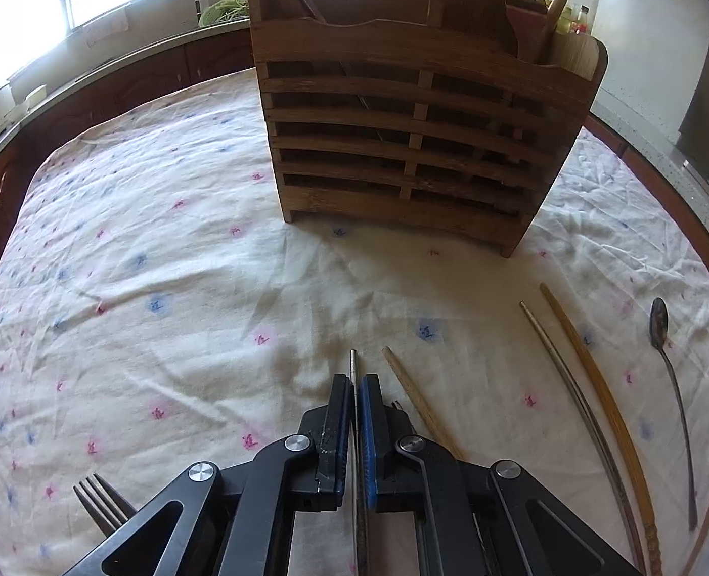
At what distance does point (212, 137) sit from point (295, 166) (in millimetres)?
161

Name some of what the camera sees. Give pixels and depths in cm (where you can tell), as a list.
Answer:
- wooden chopstick (417, 398): 12.3 cm
- long-handled spoon (658, 325)
- fork (99, 499)
- metal chopstick (564, 378): 12.8 cm

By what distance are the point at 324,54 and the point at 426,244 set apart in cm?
11.4

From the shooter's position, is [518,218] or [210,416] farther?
[518,218]

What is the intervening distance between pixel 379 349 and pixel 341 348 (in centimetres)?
1.7

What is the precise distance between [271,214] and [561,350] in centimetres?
18.4

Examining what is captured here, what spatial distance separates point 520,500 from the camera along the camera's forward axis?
0.172ft

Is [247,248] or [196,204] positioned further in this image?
[196,204]

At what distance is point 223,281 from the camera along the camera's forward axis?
0.152 meters

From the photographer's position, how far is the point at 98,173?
0.737ft

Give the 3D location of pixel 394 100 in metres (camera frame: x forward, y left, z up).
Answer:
(0.114, -0.017, 0.079)

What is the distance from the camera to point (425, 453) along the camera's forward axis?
0.073 m

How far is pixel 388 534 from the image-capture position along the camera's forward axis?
9.0 centimetres

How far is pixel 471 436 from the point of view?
0.373ft

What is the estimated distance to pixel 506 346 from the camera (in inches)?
5.46

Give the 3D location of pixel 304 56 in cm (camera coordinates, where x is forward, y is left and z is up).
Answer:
(10.0, 2.0, 9.5)

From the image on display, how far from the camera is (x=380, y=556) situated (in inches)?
3.32

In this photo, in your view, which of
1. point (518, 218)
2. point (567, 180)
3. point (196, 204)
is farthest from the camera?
point (567, 180)
